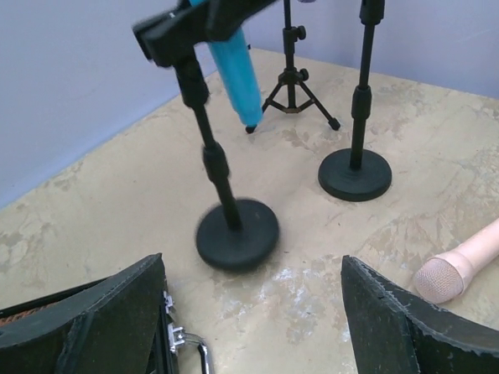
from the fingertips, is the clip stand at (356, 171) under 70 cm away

Yes

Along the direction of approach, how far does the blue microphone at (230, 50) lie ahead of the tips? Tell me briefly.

Around 20.6 cm forward.

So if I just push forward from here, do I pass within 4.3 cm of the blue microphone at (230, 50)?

Yes

